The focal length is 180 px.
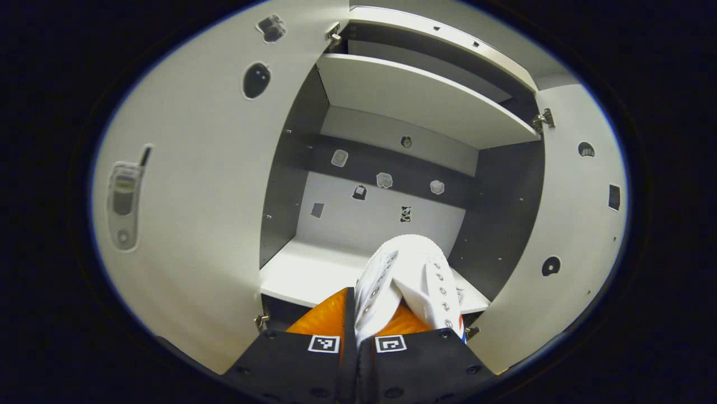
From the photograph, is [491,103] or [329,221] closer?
[491,103]

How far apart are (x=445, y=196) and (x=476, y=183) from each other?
7.7cm

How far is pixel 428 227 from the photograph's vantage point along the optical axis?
0.31m

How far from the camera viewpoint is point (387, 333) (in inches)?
2.84

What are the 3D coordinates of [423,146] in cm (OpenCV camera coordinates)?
(11.2, -11.4, 27.7)

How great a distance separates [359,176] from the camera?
283 millimetres

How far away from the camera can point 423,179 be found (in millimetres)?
287

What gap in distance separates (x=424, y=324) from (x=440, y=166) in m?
0.28

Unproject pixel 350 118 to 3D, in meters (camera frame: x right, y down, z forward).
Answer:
(-0.012, -0.161, 0.263)

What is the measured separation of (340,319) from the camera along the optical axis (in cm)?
8.6

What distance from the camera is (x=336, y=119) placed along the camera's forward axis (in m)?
0.26

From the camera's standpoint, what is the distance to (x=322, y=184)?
0.929 feet

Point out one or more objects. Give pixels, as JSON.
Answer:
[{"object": "white canvas shoe", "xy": [409, 280]}]

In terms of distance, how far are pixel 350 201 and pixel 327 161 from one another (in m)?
0.08

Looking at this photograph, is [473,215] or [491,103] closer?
[491,103]

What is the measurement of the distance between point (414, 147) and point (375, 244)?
7.97 inches

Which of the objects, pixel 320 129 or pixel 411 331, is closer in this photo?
pixel 411 331

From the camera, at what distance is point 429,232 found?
1.012ft
